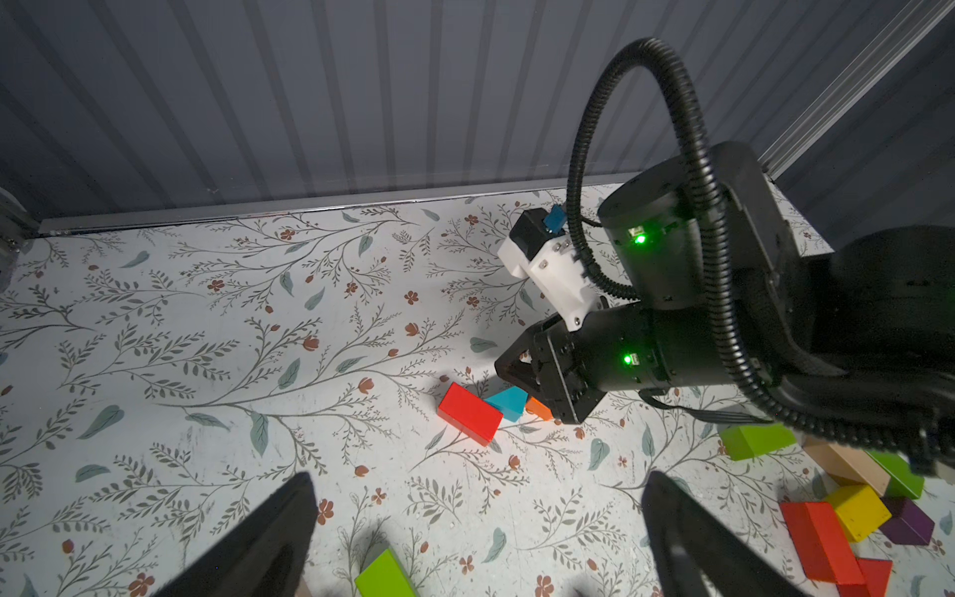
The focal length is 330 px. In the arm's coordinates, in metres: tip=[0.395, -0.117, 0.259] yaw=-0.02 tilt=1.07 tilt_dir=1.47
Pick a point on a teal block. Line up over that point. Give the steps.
Teal block: pixel (509, 402)
Where the gripper would land: (435, 521)
Offset right in the picture ≈ 0.063 m
Offset up in the picture ≈ 0.092 m
Picture right, in the arm's axes = (cos(yaw), sin(yaw)) = (cos(-0.02), sin(-0.02)) = (1.000, -0.020)
Picture up, in the arm's axes = (-sin(yaw), cos(yaw)) = (0.020, 1.000)
Move = offset right × picture right + offset up × picture up = 0.063 × (1.000, -0.020) + 0.092 × (0.020, 1.000) = (0.065, 0.091) m
Target = tip + move = (0.395, -0.117) + (0.065, 0.091) = (0.460, -0.026) m
Distance to move = √(0.065² + 0.091²) = 0.112 m
Lined up before moving (within 0.02 m)? 0.112 ≥ 0.02, so no
